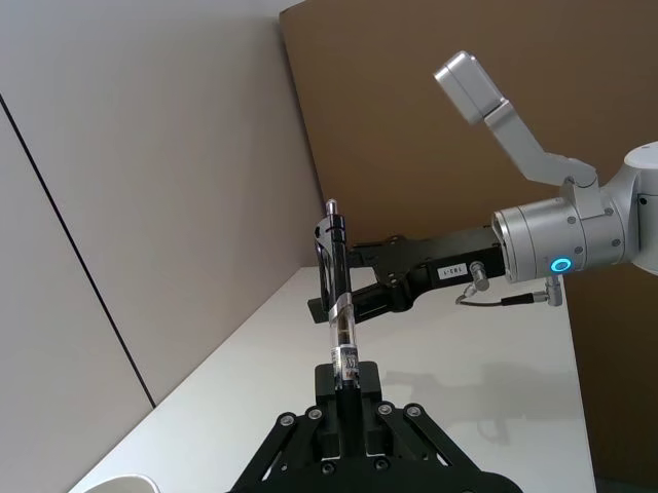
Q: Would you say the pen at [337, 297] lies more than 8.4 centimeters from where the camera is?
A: yes
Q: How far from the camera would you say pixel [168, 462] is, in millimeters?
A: approximately 450 millimeters
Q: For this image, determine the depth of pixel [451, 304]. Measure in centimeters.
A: approximately 64.4 centimeters
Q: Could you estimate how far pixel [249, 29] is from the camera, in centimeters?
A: approximately 76.8 centimeters
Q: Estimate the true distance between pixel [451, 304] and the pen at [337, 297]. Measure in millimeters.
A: approximately 511 millimeters
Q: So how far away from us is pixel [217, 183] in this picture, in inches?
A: approximately 26.7 inches
